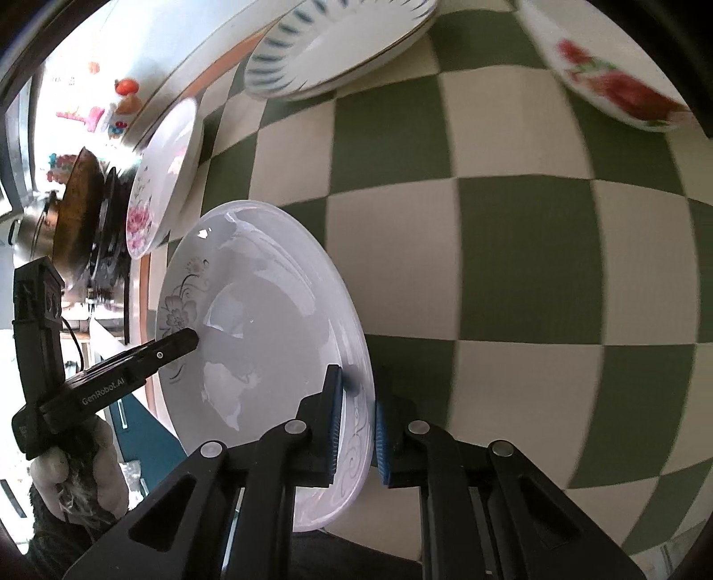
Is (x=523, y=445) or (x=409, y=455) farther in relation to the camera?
(x=523, y=445)

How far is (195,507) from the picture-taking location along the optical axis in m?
0.04

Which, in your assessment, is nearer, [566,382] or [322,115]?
[566,382]

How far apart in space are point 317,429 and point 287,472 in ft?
0.06

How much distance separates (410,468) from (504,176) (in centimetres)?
13.3

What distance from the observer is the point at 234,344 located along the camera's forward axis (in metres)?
0.18

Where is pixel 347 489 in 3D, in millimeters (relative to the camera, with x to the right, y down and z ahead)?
(-4, 85, 106)

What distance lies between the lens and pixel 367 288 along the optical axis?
150 millimetres

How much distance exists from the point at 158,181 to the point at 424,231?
0.39 meters

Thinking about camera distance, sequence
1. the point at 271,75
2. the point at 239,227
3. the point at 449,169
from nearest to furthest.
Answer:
the point at 449,169
the point at 239,227
the point at 271,75

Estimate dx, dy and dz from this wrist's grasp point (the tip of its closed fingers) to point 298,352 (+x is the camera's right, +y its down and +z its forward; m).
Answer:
(-0.034, -0.009, 0.022)

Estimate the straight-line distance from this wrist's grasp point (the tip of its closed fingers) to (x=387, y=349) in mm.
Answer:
24

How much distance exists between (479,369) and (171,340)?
8.09 inches

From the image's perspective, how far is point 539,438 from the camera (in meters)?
0.10

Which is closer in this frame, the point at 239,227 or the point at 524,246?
the point at 524,246

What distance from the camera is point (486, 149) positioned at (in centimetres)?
11.8

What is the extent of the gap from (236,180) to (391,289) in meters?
0.17

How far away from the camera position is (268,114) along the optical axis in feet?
0.64

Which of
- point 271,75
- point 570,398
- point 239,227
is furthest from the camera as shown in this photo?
point 271,75

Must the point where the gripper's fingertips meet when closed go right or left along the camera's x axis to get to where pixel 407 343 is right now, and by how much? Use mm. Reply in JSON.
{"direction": "right", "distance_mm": 25}

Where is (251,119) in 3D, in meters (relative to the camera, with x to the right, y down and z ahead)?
(-0.099, -0.172, 0.205)

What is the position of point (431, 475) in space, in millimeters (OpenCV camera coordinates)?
(19, 43, 57)

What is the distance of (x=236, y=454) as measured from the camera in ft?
0.22

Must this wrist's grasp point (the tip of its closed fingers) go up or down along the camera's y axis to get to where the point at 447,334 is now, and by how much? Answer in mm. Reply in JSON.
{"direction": "up", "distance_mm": 21}

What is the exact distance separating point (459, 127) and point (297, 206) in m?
0.11

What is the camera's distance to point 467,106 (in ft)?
0.40

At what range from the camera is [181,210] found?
0.26 meters
